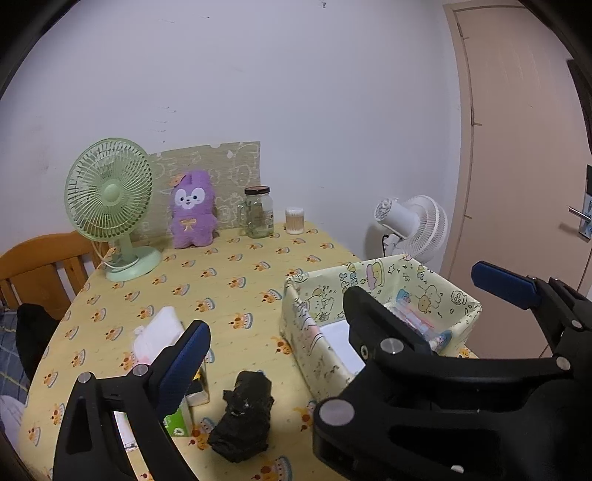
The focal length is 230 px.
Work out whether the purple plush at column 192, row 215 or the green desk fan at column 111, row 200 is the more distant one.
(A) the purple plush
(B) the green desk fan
A
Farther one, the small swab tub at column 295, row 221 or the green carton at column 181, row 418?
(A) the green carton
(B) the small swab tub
B
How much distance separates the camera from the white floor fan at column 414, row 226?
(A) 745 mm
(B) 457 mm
A
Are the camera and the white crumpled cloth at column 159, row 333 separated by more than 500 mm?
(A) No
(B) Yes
A
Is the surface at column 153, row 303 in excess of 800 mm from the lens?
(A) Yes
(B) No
B
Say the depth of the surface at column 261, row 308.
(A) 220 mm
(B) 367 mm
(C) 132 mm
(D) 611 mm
B
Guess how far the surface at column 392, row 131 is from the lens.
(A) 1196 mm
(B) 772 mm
B
